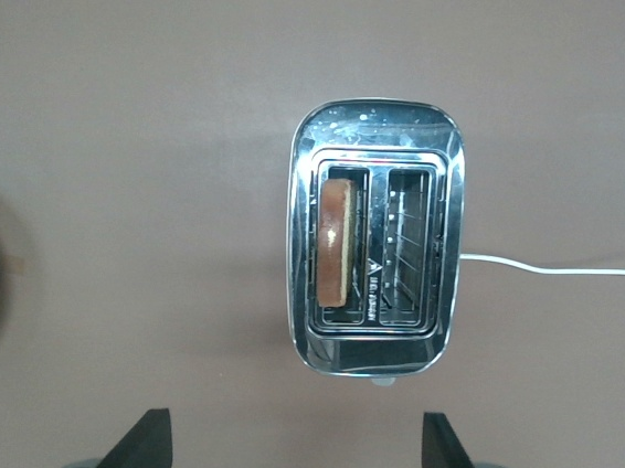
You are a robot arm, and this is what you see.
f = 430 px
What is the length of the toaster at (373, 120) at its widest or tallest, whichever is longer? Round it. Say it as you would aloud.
Twenty-five centimetres

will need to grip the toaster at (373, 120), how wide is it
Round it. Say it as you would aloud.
Fifteen centimetres

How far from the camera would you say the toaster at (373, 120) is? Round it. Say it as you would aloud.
Thirty-six centimetres

